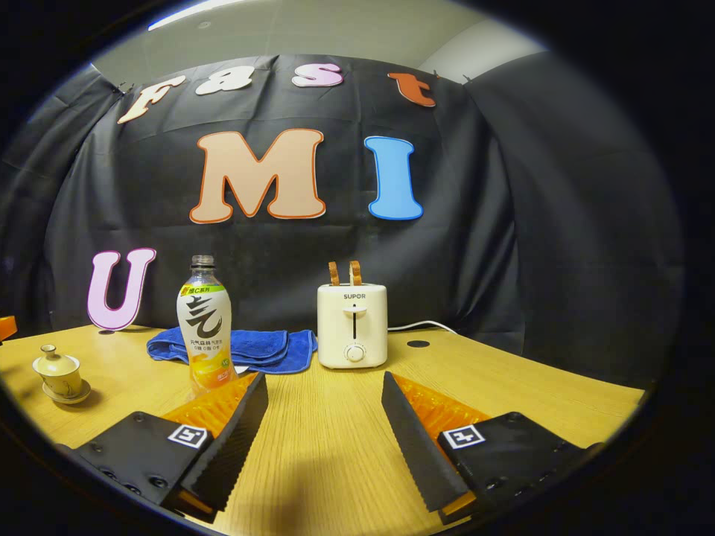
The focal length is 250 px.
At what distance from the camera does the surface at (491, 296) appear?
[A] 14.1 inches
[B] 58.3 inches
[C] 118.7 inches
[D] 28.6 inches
[D] 28.6 inches
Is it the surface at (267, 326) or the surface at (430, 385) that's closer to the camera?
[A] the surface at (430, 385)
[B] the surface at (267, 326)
[A] the surface at (430, 385)
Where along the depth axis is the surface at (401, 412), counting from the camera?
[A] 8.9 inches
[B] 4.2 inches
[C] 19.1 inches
[B] 4.2 inches
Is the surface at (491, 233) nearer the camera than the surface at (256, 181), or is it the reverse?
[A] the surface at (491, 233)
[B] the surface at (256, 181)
[B] the surface at (256, 181)
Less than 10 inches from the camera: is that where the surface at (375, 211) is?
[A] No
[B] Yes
[A] No
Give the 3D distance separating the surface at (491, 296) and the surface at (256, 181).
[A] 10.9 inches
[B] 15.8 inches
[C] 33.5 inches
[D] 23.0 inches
[C] 33.5 inches
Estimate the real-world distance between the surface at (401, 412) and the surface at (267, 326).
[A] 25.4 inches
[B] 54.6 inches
[A] 25.4 inches
